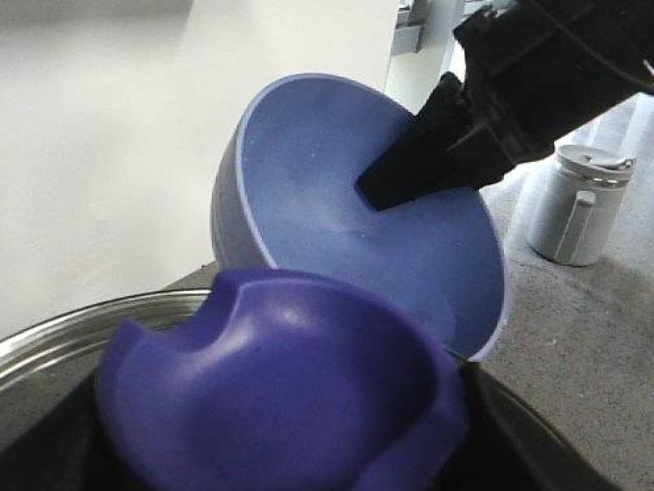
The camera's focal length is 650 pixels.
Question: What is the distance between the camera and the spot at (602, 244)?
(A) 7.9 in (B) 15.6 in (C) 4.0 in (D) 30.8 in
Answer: (D)

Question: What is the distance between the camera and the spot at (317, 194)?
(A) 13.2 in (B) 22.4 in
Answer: (A)

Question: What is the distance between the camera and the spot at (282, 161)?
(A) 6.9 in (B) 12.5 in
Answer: (B)

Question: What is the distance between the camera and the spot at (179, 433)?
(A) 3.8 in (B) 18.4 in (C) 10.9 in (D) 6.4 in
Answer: (A)

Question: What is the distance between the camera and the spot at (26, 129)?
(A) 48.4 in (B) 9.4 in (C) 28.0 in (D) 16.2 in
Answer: (D)

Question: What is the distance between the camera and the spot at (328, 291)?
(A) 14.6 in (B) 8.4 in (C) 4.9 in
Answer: (C)

